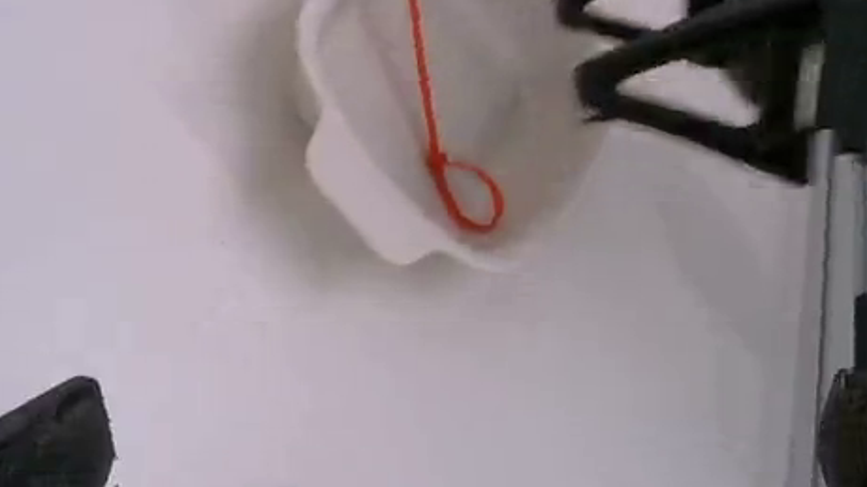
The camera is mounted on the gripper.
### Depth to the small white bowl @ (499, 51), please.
0.41 m.

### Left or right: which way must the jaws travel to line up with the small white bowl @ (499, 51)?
Right.

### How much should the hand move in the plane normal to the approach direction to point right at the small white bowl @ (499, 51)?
Right 0.02 m, down 0.06 m.

